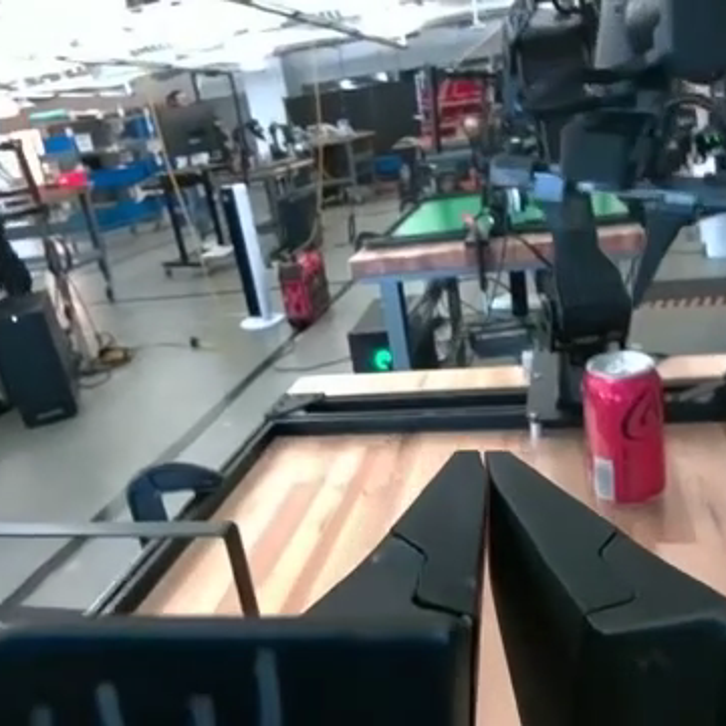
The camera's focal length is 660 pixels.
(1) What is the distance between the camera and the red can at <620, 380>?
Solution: Maybe 52 centimeters.
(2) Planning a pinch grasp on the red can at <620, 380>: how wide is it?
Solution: Just about 6 centimeters.
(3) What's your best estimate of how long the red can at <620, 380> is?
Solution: I'd put the red can at <620, 380> at 13 centimeters.
